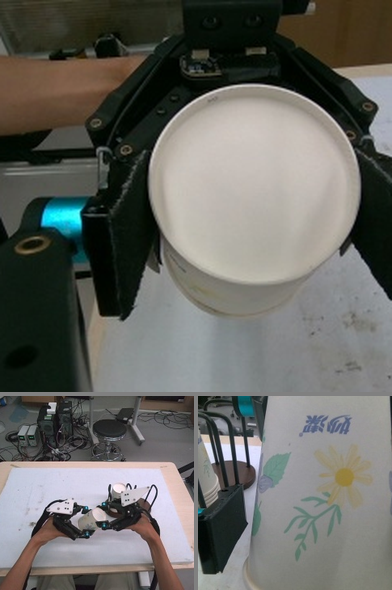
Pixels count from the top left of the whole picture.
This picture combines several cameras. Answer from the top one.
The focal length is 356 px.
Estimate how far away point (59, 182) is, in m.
1.540
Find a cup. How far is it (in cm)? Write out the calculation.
Location: (252, 188)
Edges: (171, 119), (318, 265)
Span in the image = √((318 - 171)² + (265 - 119)²) = 207 px
True span ≈ 5.5 cm
Distance = focal length · true span / span in the image = 356 · 5.5 / 207 = 9.5 cm
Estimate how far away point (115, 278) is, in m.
0.076
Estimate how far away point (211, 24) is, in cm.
16.7
